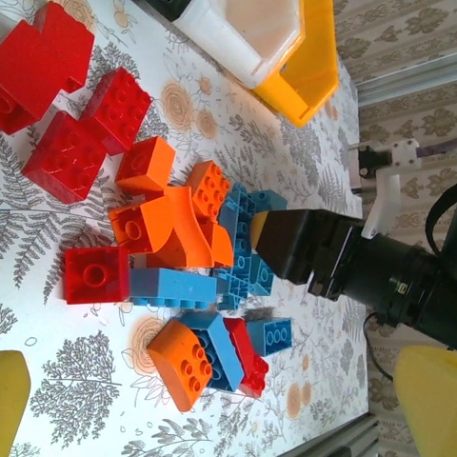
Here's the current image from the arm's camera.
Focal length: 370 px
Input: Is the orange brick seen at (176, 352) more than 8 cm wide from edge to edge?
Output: no
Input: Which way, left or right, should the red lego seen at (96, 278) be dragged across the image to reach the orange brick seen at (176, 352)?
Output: right
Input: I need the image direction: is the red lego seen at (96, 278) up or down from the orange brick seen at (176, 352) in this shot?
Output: up
